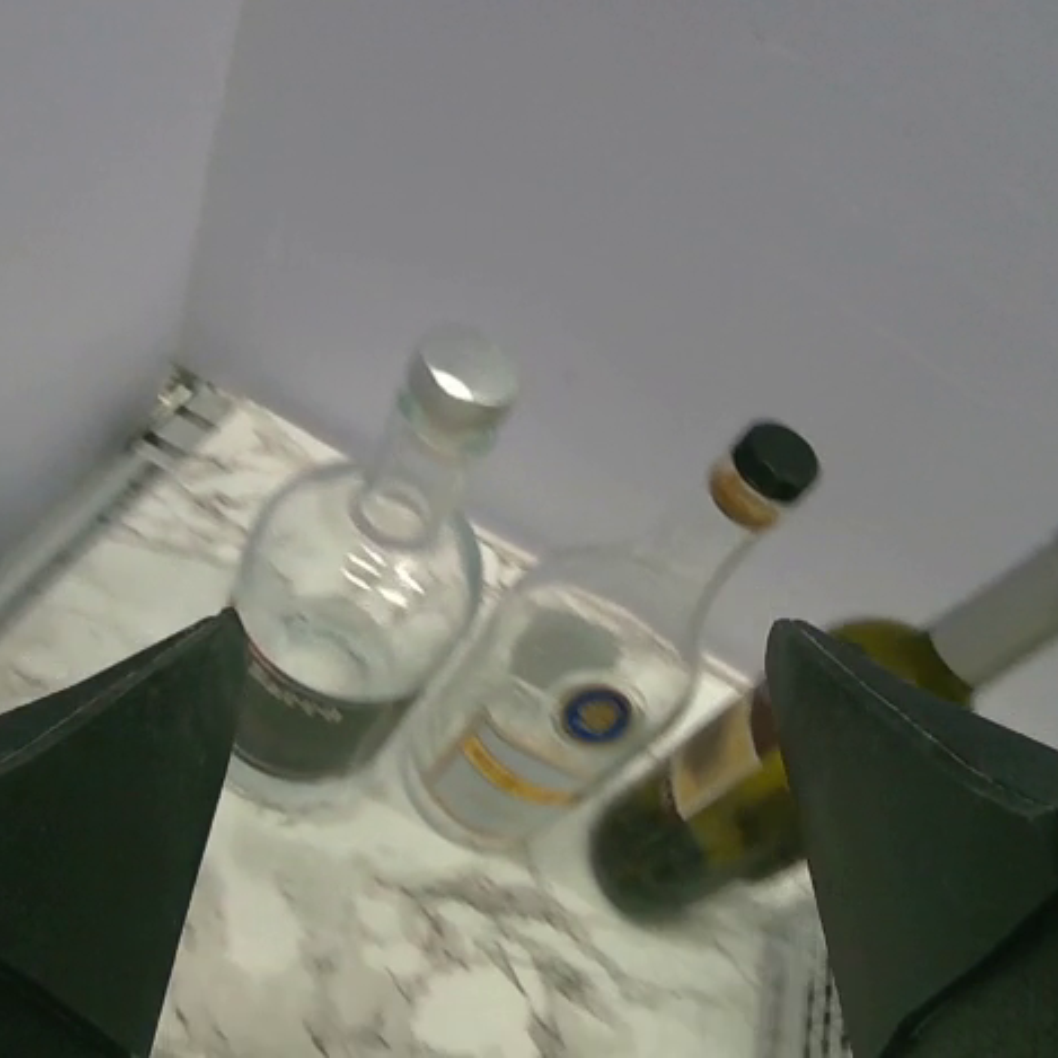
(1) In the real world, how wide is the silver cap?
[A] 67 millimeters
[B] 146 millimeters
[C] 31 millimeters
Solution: C
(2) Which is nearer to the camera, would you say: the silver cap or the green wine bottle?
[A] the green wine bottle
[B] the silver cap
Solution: B
